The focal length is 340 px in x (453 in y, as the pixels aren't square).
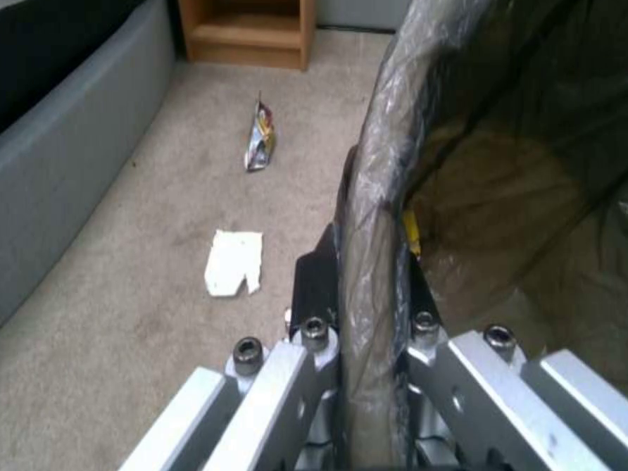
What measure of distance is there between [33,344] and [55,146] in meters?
0.258

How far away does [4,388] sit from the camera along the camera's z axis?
51.3 cm

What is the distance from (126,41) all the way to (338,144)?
0.533 metres

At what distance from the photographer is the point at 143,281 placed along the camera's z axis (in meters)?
0.638

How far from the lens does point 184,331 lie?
23.00 inches

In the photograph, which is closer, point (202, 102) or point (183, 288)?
point (183, 288)

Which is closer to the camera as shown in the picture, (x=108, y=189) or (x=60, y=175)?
(x=60, y=175)

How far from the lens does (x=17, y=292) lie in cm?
58.6

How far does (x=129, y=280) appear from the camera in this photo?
0.639 m

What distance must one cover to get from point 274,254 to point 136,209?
31.5 cm

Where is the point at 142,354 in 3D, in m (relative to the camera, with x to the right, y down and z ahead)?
(-0.272, 0.142, 0.558)

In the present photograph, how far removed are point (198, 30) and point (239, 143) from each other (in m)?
0.496

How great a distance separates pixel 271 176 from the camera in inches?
32.73

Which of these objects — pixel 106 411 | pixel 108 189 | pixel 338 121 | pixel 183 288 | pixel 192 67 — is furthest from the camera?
pixel 192 67

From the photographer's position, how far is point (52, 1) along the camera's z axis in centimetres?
62.5

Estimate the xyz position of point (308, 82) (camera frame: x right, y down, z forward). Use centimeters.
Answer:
(-1.7, -36.9, 112.3)

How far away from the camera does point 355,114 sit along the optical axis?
1.011m

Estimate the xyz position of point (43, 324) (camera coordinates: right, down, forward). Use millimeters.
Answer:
(-445, 111, 579)

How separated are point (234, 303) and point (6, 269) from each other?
1.173 feet

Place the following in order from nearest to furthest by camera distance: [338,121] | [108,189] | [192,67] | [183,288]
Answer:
1. [183,288]
2. [108,189]
3. [338,121]
4. [192,67]

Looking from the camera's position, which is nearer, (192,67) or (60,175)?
(60,175)

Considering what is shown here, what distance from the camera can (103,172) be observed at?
0.754m

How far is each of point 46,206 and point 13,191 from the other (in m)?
0.063
